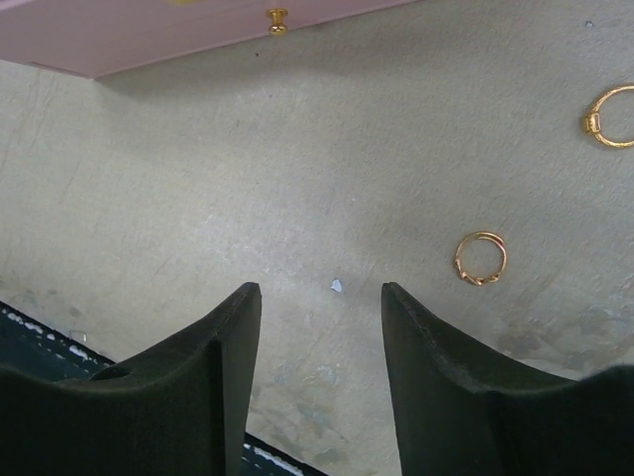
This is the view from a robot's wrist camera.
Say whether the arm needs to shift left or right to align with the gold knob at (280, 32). I'd say left.
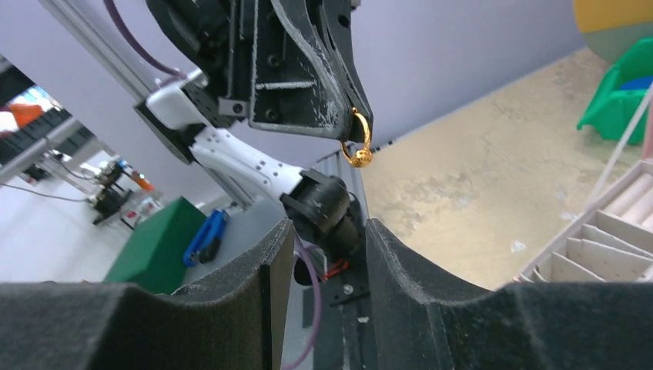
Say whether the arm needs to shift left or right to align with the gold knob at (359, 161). I'd say right.
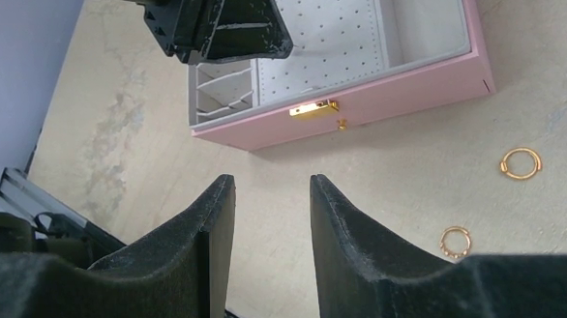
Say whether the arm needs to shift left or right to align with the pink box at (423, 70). I'd say right.
